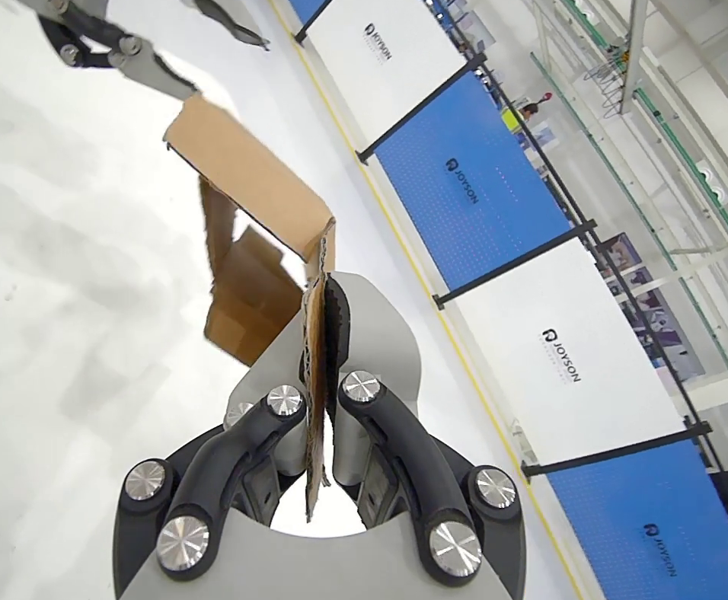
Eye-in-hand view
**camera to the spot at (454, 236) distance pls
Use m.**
2.75

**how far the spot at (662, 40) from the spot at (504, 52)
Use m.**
2.01

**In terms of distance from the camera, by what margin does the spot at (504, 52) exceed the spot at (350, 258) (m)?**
2.55

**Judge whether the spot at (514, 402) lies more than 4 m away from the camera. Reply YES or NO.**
NO

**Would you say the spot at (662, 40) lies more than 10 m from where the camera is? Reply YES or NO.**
NO

